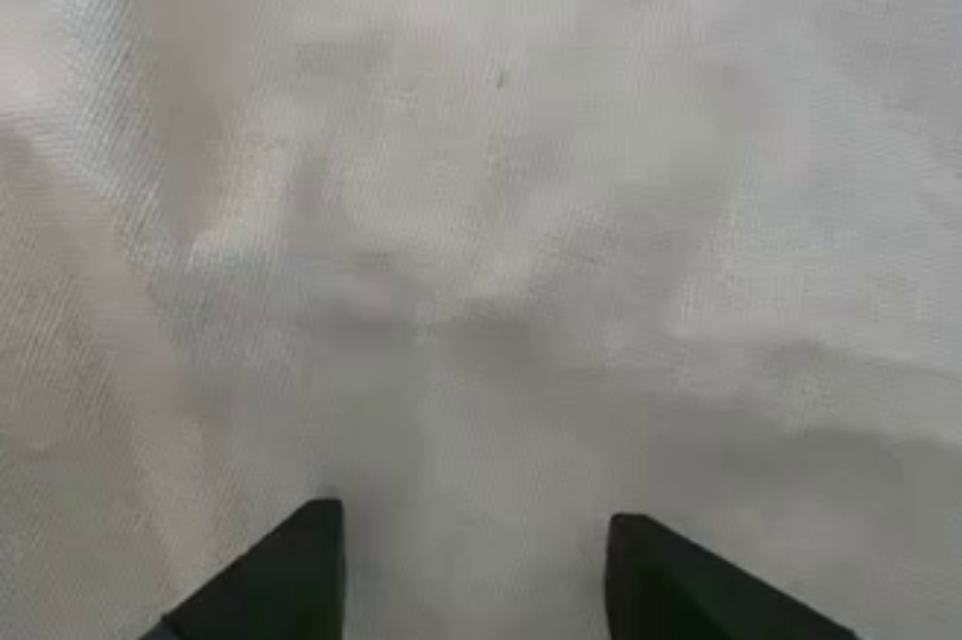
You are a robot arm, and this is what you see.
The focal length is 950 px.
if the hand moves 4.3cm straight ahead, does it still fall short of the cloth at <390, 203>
No.

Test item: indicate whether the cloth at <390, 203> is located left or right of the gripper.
Left.

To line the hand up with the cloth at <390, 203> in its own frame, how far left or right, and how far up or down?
1.1cm to the left, then 3.5cm up.

